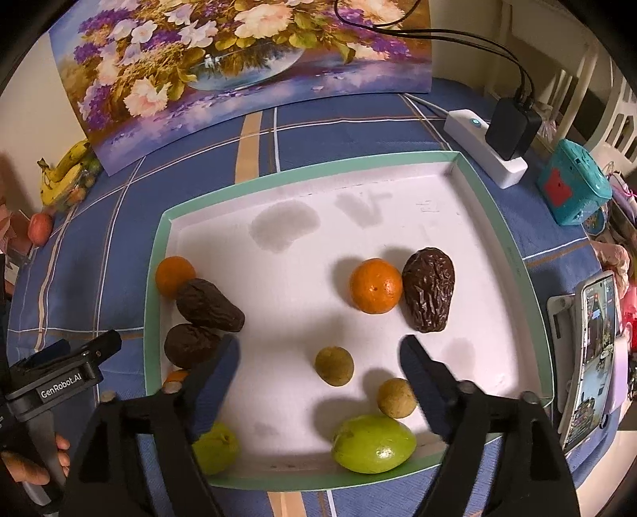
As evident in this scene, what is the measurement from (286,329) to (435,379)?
116 mm

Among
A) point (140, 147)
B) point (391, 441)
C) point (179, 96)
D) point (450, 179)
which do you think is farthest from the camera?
point (140, 147)

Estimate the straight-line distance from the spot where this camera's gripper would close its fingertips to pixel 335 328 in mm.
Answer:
38

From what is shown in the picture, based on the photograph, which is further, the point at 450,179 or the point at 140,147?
the point at 140,147

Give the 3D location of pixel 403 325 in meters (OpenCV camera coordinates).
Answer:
(0.060, 0.037, 0.160)

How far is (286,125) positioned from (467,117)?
9.21 inches

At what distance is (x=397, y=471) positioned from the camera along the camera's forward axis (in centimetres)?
10.3

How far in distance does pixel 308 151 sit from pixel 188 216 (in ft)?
0.459

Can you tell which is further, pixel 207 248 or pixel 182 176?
pixel 182 176

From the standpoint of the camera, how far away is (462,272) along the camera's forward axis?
0.553 feet

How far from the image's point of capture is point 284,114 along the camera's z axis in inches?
11.09

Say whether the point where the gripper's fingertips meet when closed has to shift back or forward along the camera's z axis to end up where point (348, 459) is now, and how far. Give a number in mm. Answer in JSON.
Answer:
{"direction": "back", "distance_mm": 24}

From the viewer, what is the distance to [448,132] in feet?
0.794

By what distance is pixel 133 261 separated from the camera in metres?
0.213

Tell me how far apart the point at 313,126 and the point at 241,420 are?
0.312 meters

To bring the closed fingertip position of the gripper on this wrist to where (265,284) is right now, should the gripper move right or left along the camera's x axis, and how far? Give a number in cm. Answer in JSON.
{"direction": "left", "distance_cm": 4.1}

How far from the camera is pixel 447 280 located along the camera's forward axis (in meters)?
0.139

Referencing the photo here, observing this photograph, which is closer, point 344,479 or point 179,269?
point 344,479

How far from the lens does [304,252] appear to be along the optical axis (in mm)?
190

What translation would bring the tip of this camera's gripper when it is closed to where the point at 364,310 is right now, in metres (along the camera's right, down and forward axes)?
(0.030, -0.012, 0.026)

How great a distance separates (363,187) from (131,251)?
10.20 inches

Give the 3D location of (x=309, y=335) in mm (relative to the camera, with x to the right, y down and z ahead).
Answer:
(-6, 43, 166)

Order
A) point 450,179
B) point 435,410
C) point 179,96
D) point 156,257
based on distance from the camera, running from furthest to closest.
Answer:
1. point 179,96
2. point 450,179
3. point 156,257
4. point 435,410

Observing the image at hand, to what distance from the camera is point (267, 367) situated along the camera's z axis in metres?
0.160

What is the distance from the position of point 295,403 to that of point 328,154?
228mm

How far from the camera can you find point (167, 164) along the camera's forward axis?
274mm

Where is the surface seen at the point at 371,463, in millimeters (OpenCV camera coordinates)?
(30, 105, 102)
